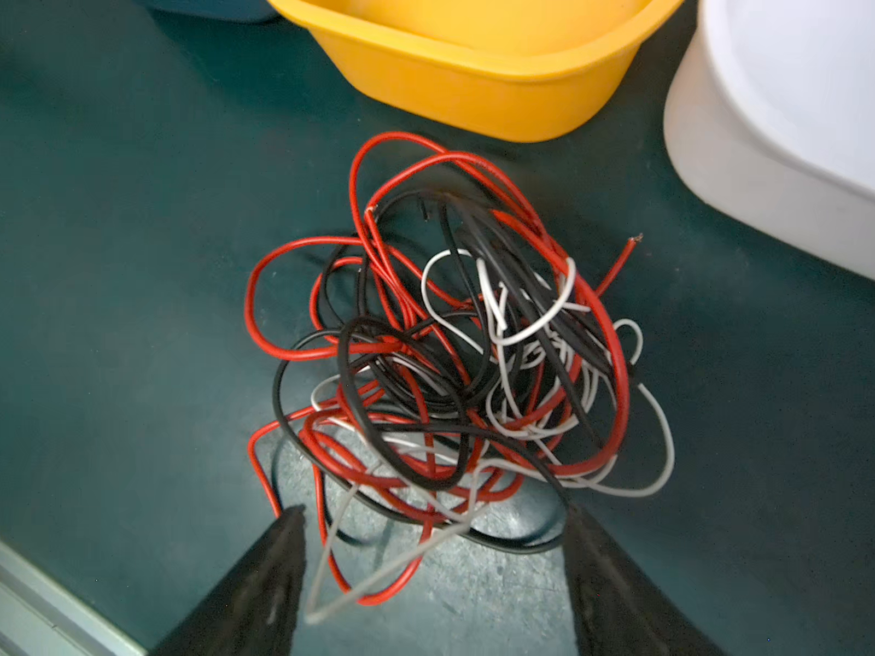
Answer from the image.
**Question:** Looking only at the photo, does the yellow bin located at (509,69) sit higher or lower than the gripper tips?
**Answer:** higher

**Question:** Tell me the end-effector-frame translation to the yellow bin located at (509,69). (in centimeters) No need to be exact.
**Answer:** right by 3, up by 10 and forward by 7

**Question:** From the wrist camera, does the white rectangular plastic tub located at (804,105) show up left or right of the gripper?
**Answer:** right

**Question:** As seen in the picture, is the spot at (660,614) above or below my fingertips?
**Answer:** below

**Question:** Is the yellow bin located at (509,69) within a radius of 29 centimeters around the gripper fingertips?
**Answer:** yes

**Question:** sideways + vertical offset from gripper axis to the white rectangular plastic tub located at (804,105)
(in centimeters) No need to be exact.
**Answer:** right by 16 and up by 9

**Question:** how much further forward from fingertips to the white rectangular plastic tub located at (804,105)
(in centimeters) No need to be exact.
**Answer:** 11

